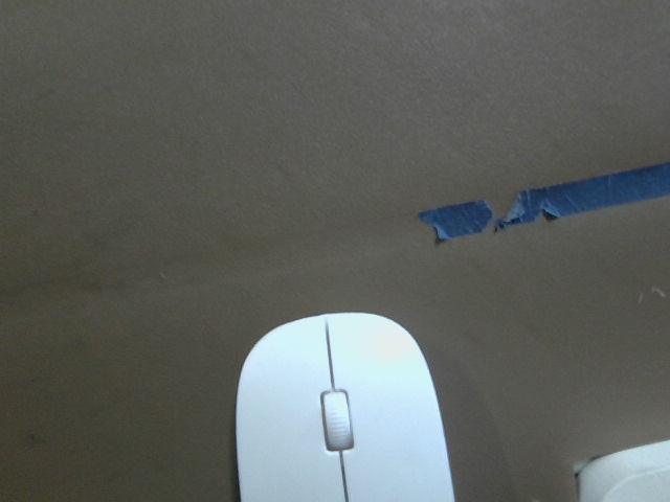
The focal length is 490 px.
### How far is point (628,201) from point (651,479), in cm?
roughly 8.2 cm

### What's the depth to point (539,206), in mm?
roughly 148 mm

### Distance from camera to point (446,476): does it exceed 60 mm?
yep

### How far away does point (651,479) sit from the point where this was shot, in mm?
roughly 139 mm

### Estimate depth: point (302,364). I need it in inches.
roughly 5.3 in

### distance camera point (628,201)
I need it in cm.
roughly 14.8 cm

